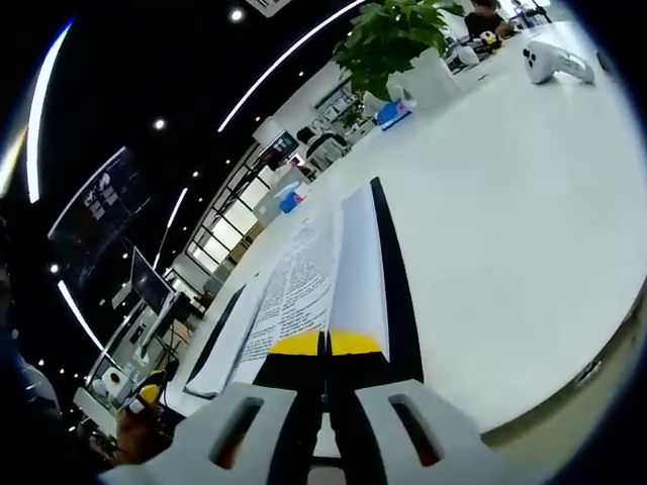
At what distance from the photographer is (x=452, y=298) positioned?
0.292ft

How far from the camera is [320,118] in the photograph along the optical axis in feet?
14.736

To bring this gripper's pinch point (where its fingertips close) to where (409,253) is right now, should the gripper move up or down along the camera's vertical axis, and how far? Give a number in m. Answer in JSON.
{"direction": "up", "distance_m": 0.046}

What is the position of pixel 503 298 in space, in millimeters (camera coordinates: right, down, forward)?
(77, 26, 65)

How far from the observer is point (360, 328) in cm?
11.9

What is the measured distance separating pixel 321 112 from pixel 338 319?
17.327ft

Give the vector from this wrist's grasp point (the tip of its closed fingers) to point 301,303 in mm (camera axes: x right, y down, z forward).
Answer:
(-33, 6, 69)

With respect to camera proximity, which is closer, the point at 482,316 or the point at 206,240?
the point at 482,316

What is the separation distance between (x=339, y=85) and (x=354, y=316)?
5.445 metres

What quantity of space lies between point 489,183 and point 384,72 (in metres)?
0.437

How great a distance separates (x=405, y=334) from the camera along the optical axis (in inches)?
3.73

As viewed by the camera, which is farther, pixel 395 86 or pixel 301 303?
pixel 395 86

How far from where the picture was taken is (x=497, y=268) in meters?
0.077

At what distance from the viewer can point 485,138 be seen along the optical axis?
0.149 m

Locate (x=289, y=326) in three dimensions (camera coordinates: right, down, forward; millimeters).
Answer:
(-32, 81, 183)

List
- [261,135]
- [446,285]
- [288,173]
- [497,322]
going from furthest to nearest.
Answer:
[261,135]
[288,173]
[446,285]
[497,322]

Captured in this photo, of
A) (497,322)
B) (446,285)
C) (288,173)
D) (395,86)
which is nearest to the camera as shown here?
(497,322)

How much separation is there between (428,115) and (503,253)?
1.444ft

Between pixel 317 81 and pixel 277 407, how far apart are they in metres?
5.634

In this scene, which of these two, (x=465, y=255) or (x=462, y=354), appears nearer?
(x=462, y=354)

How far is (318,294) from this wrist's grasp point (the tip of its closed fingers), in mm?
60

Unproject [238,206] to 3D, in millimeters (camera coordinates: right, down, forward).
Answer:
(-2289, -872, 5257)

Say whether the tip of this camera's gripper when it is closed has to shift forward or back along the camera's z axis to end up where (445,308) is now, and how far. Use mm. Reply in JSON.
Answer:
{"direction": "back", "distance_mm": 39}

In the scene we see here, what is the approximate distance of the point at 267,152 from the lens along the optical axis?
3145 millimetres

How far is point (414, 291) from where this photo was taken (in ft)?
0.371

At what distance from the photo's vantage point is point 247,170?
5193 millimetres

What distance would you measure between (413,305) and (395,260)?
4.7 cm
